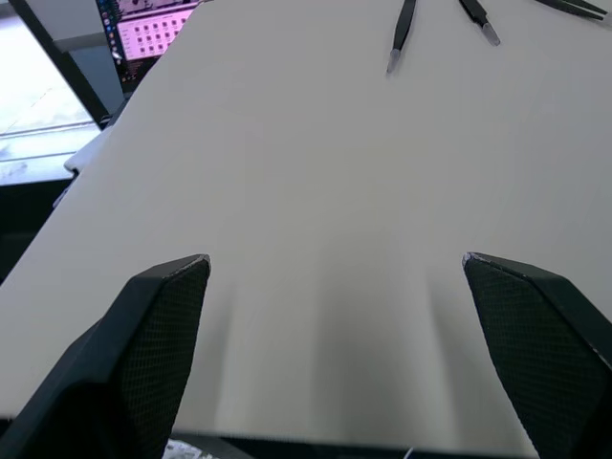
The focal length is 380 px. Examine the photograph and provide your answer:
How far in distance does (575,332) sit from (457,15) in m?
0.27

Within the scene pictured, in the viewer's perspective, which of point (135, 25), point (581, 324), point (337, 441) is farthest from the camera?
point (135, 25)

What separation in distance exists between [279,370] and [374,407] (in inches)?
1.31

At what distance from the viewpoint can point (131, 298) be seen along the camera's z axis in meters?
0.07

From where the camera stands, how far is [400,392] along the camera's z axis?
4.54 inches

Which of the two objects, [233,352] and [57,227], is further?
[57,227]

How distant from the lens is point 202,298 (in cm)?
9.8

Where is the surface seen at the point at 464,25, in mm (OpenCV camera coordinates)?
(106, -136, 250)

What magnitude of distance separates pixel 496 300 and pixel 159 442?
0.252 feet

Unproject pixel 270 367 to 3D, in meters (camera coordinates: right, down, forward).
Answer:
(-0.012, 0.048, 0.129)

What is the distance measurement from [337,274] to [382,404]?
5.0cm

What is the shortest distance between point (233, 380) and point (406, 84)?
18.4cm

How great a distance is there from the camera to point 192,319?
88mm

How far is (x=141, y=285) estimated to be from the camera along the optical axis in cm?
7.2

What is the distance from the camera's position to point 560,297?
0.221ft

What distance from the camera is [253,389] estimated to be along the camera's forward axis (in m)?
0.13

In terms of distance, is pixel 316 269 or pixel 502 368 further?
pixel 316 269

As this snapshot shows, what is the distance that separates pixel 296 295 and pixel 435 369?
0.06 m

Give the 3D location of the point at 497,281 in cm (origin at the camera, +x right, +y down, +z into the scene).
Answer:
(4.3, 1.2, 8.5)

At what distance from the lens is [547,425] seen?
68 millimetres

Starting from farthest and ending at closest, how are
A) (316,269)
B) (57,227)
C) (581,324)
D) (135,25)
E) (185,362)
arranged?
(135,25) → (57,227) → (316,269) → (185,362) → (581,324)

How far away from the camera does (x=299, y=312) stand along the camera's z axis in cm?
14.0

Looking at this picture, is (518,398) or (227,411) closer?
(518,398)
